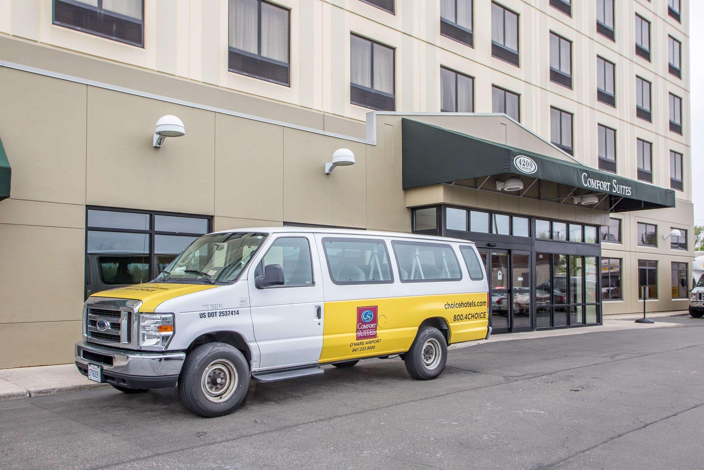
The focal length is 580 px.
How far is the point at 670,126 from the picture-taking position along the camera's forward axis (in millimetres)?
30469

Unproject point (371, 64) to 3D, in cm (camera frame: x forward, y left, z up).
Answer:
(1639, -55, 479)

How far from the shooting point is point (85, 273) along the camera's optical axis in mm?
10414

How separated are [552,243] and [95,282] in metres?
13.5

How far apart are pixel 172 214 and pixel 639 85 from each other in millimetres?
25379

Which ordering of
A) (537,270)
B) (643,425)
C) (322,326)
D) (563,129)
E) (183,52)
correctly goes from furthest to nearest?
1. (563,129)
2. (537,270)
3. (183,52)
4. (322,326)
5. (643,425)

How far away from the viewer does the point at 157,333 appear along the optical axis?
6.31m

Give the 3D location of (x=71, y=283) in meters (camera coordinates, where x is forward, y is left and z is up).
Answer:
(10.19, 4.89, -0.85)

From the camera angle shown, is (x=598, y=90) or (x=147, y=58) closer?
(x=147, y=58)

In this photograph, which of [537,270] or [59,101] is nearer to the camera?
[59,101]

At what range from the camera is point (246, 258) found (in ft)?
23.8

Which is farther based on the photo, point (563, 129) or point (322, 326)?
point (563, 129)

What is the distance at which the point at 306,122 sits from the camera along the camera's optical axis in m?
14.5

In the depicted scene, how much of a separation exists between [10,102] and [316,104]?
23.3ft

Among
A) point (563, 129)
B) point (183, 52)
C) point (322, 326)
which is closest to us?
point (322, 326)

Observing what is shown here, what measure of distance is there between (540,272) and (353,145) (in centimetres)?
740

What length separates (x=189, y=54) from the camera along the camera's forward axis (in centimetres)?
1253

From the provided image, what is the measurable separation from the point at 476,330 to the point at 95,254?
6906 mm

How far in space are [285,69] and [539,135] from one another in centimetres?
1111

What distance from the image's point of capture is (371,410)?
707cm

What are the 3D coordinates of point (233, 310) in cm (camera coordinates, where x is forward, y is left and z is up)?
(685, 139, -88)

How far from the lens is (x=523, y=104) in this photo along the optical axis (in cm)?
2156

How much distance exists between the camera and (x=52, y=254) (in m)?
10.0
